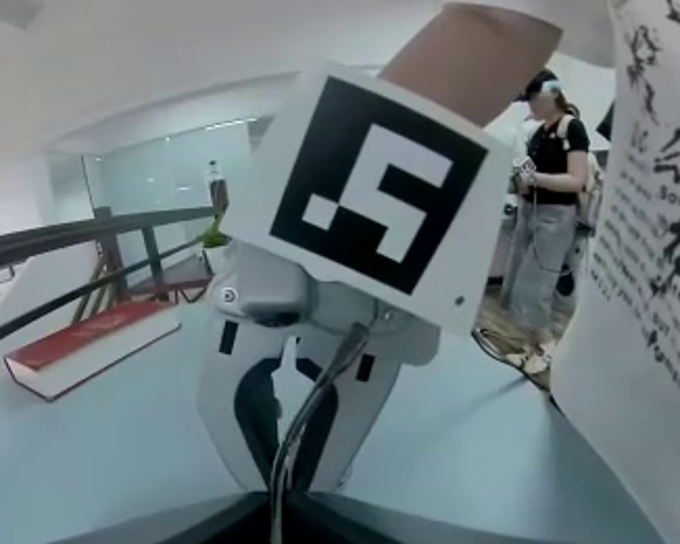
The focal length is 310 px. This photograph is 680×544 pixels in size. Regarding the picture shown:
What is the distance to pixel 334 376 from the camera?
0.447ft

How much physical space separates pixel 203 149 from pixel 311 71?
5567 millimetres

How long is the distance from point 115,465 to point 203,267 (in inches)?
47.41

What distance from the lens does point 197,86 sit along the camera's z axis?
299.5 cm

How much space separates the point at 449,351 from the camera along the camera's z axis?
0.409 meters

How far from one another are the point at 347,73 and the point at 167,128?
5574 mm

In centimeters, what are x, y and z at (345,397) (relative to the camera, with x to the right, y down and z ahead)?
(0.4, 5.8, 14.1)

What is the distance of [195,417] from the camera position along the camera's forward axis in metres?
0.276

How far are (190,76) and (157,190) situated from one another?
7.832ft

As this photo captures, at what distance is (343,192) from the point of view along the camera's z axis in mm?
98

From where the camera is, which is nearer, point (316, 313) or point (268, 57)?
point (316, 313)

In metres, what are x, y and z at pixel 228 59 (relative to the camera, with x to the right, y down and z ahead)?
(-1.040, -2.271, 2.962)

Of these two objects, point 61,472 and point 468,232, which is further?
point 61,472

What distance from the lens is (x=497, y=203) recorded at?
0.318 ft

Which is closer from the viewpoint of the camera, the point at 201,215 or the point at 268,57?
the point at 201,215

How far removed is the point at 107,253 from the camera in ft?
9.506

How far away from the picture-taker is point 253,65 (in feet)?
9.902

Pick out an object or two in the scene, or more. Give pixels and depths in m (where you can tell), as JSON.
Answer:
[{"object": "glasses", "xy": [282, 490]}, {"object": "red book", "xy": [94, 347], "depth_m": 0.363}]
